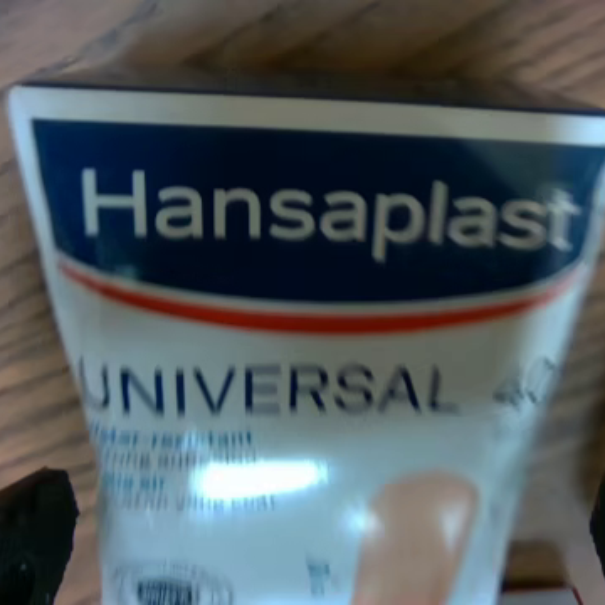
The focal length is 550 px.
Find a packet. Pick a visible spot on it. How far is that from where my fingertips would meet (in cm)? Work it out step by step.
Where the fingertips would meet: pixel (325, 500), depth ≈ 9.5 cm
Packet: pixel (318, 249), depth ≈ 6.9 cm
Ahead = object depth - fingertip depth = 6.9 - 9.5 = -2.6 cm
Right of the fingertips ≈ -0.1 cm
Down from the fingertips ≈ -4.1 cm
Total distance = sqrt(ahead^2 + right^2 + down^2) = sqrt((-2.6)^2 + (-0.1)^2 + (-4.1)^2) = 4.9 cm
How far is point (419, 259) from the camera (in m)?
0.071
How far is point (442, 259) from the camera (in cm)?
7.1
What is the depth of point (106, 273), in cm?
6.8
